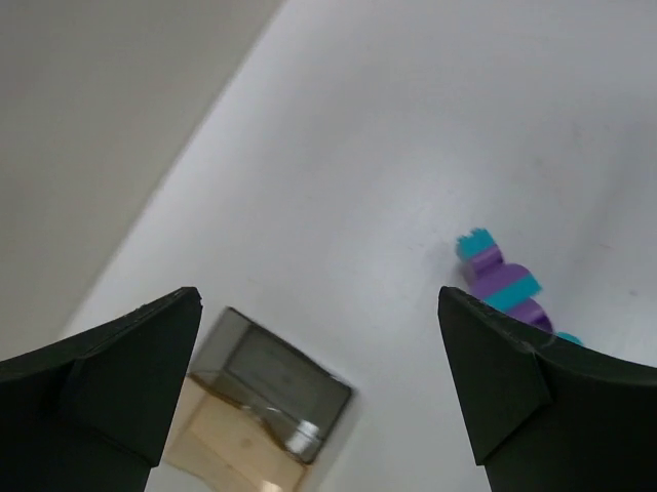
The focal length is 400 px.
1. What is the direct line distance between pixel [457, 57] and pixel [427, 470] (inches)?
19.7in.
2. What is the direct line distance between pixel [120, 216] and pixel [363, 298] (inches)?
13.3in.
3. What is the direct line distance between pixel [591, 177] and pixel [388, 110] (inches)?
10.0in.
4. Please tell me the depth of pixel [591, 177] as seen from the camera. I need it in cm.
45.1cm.
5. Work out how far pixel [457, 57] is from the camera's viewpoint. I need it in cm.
53.1cm.
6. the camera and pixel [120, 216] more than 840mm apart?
No.
